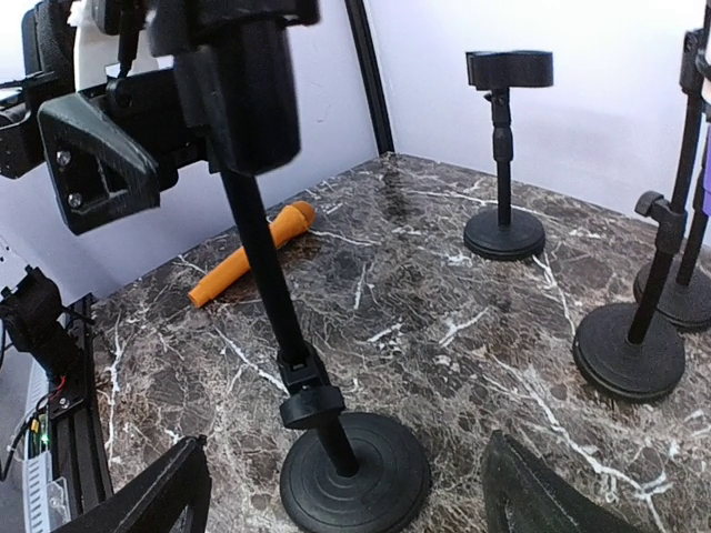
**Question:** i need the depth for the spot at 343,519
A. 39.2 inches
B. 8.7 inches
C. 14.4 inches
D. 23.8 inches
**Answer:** B. 8.7 inches

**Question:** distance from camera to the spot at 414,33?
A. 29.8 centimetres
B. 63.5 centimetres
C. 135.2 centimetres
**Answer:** B. 63.5 centimetres

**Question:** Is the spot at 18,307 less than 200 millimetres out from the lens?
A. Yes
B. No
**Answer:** B. No

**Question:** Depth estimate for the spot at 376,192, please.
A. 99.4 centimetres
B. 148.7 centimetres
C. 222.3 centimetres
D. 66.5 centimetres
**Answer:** D. 66.5 centimetres

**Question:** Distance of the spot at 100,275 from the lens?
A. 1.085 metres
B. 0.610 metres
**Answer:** B. 0.610 metres

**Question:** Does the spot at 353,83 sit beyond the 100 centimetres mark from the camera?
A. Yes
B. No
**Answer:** B. No

